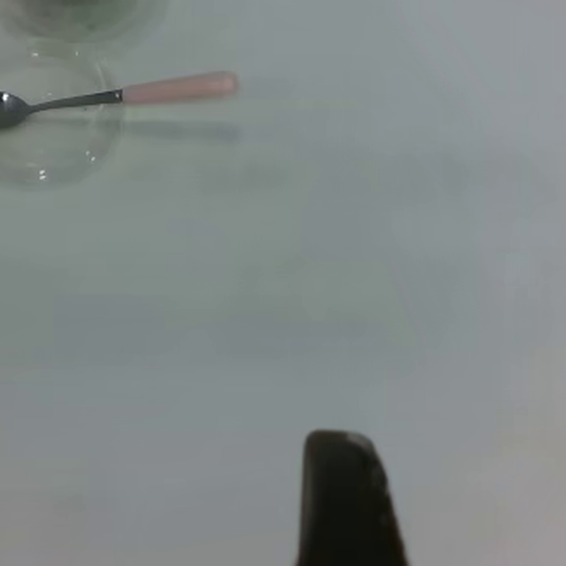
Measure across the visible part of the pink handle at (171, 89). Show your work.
Actual size ≈ 6.1 cm
Opposite edges: (122, 96), (237, 81)
Size in the image = √((237 − 122)² + (96 − 81)²) = 116 px
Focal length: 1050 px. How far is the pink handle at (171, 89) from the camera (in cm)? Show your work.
Distance = focal length × actual size / size in the image = 1050 × 6.1 / 116 = 55.2 cm
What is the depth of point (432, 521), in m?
0.450
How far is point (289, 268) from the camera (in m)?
0.509
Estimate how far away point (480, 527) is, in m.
0.449
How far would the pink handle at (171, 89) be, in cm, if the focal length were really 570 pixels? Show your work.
Distance = focal length × actual size / size in the image = 570 × 6.1 / 116 = 30.0 cm
